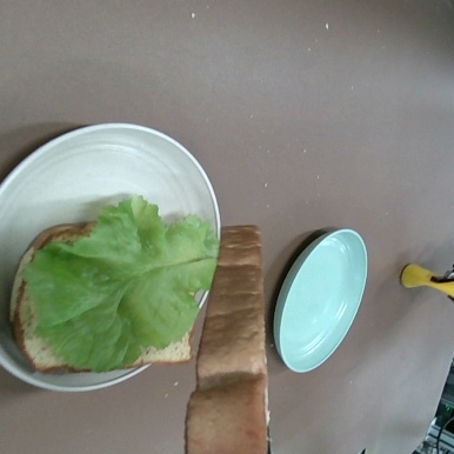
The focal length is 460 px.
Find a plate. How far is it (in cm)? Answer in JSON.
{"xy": [319, 298], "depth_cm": 63.0}
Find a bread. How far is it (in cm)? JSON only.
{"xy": [228, 406], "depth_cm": 10.1}
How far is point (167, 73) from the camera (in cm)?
34.4
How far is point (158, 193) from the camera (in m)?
0.367
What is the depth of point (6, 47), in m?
0.259
